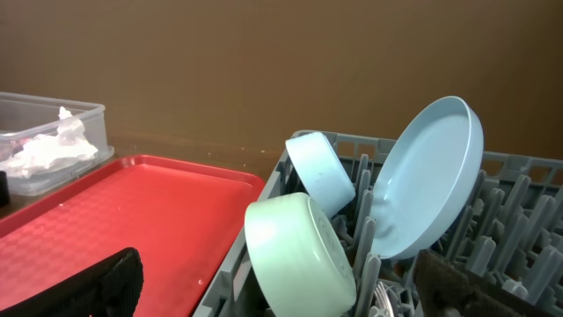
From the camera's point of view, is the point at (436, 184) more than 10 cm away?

yes

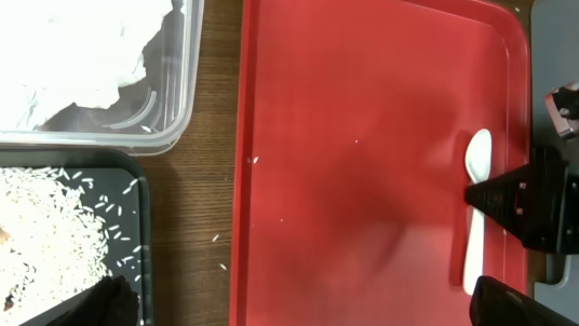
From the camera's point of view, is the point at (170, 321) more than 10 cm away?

yes

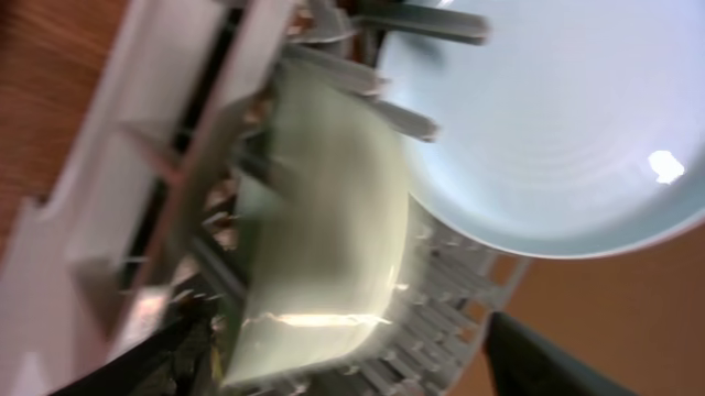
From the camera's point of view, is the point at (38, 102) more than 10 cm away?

yes

